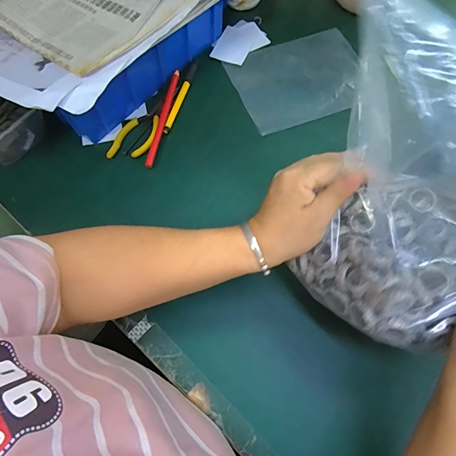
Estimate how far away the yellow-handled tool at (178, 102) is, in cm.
45.2
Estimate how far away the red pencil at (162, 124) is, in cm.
43.3
